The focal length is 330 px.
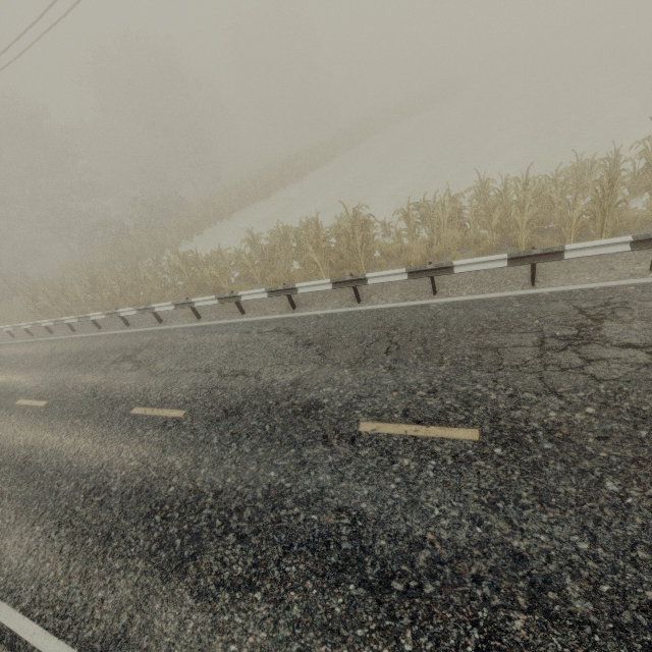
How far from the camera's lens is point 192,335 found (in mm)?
10297

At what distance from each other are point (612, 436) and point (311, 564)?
13.1ft

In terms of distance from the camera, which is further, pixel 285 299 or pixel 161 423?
pixel 285 299

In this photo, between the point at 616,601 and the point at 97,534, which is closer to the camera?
the point at 616,601

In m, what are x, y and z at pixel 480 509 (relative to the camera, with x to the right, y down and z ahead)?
(1.82, 2.16, 3.83)

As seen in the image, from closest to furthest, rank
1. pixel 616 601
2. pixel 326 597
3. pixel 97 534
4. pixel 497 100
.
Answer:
pixel 616 601, pixel 326 597, pixel 97 534, pixel 497 100

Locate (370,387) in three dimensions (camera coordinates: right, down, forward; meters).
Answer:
(0.81, 1.12, 5.94)

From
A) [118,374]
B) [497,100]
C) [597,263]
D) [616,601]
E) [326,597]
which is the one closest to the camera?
[616,601]

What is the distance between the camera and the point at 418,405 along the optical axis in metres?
5.27

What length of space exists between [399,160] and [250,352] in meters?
22.3

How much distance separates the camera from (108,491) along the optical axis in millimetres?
6074

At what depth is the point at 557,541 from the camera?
11.1 feet

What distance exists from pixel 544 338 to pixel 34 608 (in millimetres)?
8987

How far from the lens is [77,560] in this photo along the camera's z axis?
16.9 ft

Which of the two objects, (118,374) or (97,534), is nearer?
(97,534)

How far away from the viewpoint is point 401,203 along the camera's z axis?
16.9 m

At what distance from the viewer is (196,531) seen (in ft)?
15.9

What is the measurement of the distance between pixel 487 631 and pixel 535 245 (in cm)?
799

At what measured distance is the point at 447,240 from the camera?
9.16 meters

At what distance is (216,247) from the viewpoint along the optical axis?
876 inches
